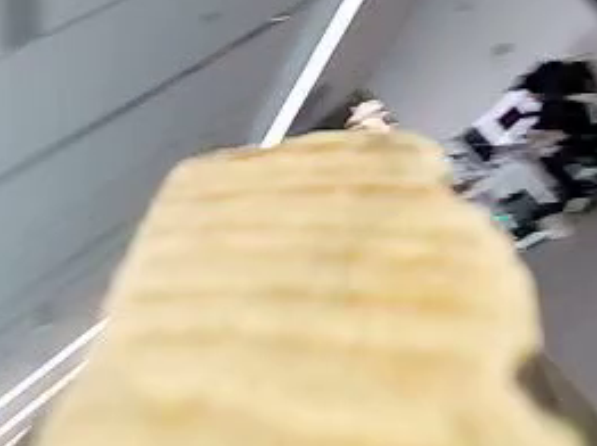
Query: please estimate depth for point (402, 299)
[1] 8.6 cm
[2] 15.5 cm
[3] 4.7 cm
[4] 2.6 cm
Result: [1]
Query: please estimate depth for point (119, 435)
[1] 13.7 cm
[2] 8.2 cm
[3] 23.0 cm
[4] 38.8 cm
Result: [2]
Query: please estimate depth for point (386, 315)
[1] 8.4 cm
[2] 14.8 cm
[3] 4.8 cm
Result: [1]
